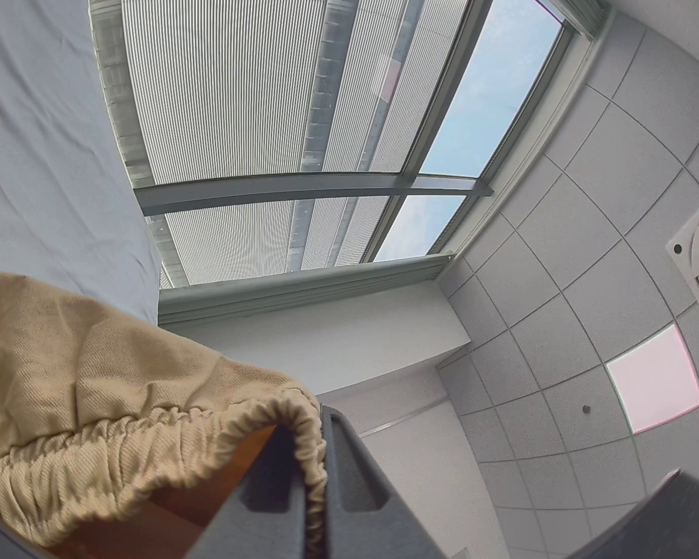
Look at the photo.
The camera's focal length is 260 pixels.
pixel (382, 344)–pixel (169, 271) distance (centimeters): 180
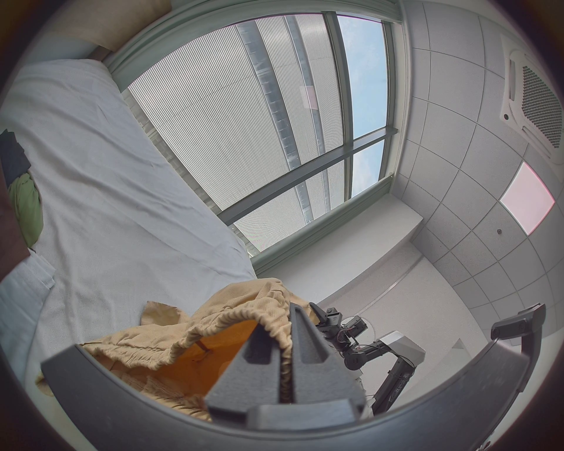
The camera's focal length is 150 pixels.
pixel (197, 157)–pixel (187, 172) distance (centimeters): 14
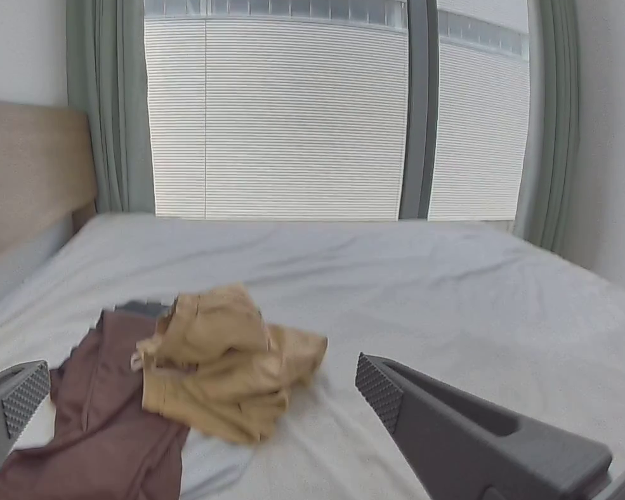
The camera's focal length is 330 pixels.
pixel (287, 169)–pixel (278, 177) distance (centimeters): 6
